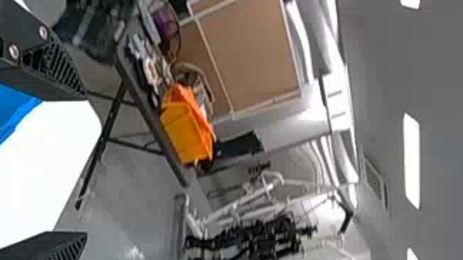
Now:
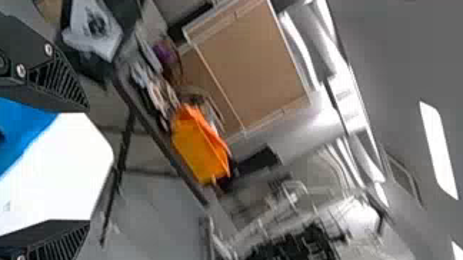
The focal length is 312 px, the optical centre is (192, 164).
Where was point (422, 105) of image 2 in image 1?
[406, 116]
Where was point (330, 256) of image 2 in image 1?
[295, 247]
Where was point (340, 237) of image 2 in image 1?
[307, 230]
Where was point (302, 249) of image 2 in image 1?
[269, 237]
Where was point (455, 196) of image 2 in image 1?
[417, 207]
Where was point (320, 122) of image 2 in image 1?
[308, 116]
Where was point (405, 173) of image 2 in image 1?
[378, 179]
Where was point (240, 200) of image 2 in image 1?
[219, 183]
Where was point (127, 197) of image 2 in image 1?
[108, 165]
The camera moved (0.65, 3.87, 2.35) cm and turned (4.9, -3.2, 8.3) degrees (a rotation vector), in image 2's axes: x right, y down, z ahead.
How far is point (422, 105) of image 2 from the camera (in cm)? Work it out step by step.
Match in image 1: (406, 116)
Lens distortion: small
With the camera's turn undone = (406, 116) rotated by (-4.9, 3.2, -8.3) degrees = (422, 109)
Parallax in y = 109 - 105 = 4 px, too small to triangulate
Estimated depth ≈ 322.2 cm
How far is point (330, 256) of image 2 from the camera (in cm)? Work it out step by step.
Match in image 1: (295, 247)
Lens distortion: small
With the camera's turn undone = (295, 247) rotated by (-4.9, 3.2, -8.3) degrees = (331, 260)
Parallax in y = 260 - 256 = 4 px, too small to triangulate
Estimated depth ≈ 289.6 cm
